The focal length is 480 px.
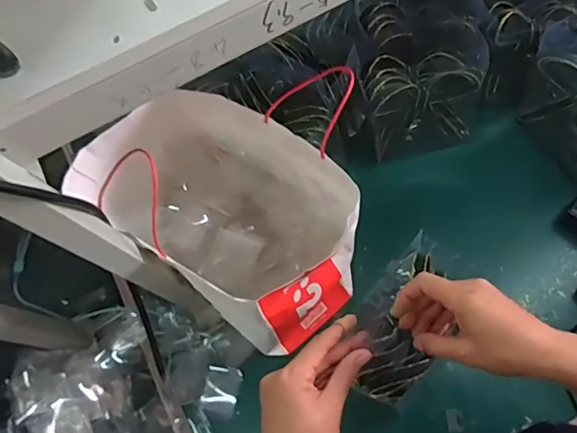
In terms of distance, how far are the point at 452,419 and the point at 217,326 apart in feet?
1.25

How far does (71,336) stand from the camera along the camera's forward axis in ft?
2.53

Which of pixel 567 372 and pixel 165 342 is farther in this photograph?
pixel 165 342

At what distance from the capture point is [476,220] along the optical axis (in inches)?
30.71

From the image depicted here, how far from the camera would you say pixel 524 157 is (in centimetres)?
77.9

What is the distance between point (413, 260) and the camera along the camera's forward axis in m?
0.59

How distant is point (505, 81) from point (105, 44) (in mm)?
666

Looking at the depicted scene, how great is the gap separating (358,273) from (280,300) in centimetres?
19.8

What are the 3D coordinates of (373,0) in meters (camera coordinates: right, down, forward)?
(0.150, -0.380, 0.814)

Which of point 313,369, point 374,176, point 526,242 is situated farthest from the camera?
point 374,176

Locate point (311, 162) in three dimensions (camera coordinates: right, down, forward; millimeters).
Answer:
(35, -74, 652)

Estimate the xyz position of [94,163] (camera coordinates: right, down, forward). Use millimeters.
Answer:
(-247, -72, 688)

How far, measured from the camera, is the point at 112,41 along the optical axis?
1.336 feet

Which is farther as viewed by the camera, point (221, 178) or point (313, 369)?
point (221, 178)

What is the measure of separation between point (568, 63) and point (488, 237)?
302 mm

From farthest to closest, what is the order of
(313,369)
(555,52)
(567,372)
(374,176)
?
(374,176) > (555,52) > (313,369) > (567,372)

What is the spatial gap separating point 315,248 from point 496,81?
438mm

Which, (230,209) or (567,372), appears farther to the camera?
(230,209)

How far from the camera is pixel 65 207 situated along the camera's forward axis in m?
0.48

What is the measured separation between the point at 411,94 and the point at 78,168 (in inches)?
18.78

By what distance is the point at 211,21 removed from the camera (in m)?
0.41

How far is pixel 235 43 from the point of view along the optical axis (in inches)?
17.07

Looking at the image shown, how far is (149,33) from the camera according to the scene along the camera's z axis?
0.41 meters
